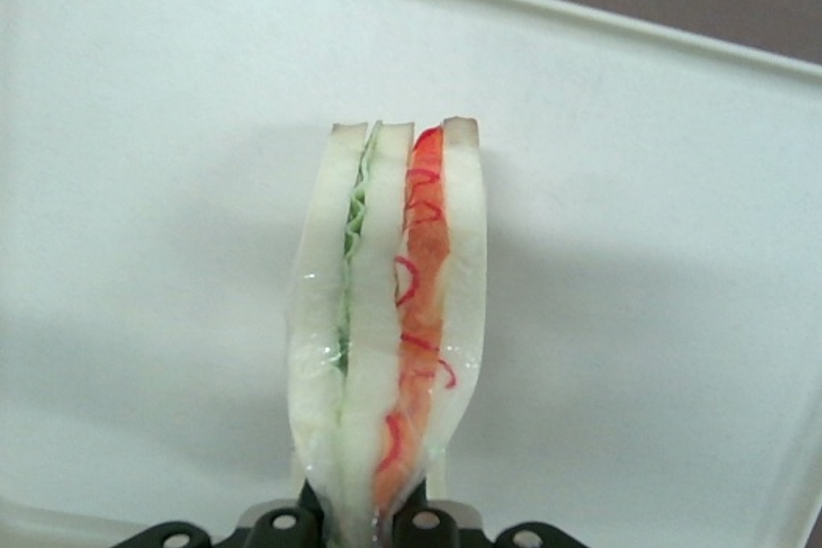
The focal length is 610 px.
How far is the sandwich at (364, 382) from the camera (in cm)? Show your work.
Real size ≈ 4.6 cm
Opposite edges: (287, 382), (476, 382)
Size in pixels = 476 − 287 = 189 px
Distance from the camera = focal length × real size ÷ size in pixels = 610 × 4.6 ÷ 189 = 14.8 cm
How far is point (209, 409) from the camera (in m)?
0.26
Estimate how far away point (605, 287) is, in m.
0.25
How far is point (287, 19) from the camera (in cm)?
22.1
